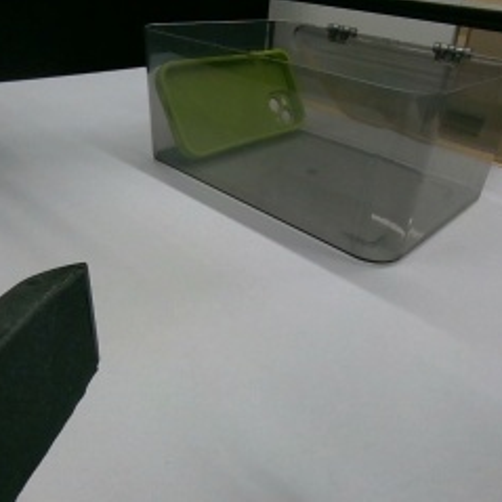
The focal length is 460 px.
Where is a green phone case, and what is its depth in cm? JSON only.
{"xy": [232, 99], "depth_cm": 28.7}
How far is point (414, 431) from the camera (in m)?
0.170
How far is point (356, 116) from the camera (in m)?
0.234
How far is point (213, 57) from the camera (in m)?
0.285
